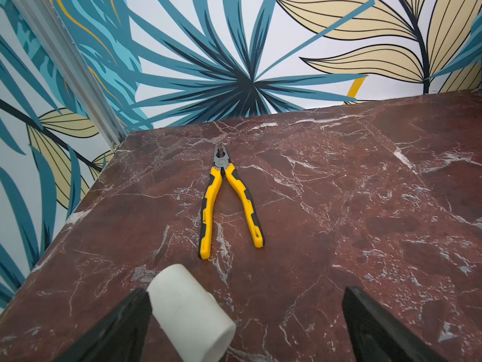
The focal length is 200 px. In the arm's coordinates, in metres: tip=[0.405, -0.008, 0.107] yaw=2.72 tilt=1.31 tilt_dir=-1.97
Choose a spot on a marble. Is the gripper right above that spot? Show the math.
Marble: at (392, 189)
Where the gripper would land: (257, 346)
Offset right in the picture ≈ 0.170 m
Offset up in the picture ≈ 0.139 m
Picture right, in the arm's axes = (cos(yaw), sin(yaw)) = (cos(2.72), sin(2.72)) = (-0.912, 0.409)
Picture up, in the arm's axes = (-sin(yaw), cos(yaw)) = (-0.409, -0.912)
Move = offset right × picture right + offset up × picture up = 0.170 × (-0.912, 0.409) + 0.139 × (-0.409, -0.912) = (-0.212, -0.057) m
Target = tip + move = (0.405, -0.008) + (-0.212, -0.057) = (0.193, -0.065) m
Length of the move = √((-0.212)² + (-0.057)²) = 0.220 m
Lined up (within 0.02 m)? 0.220 ≥ 0.02, so no
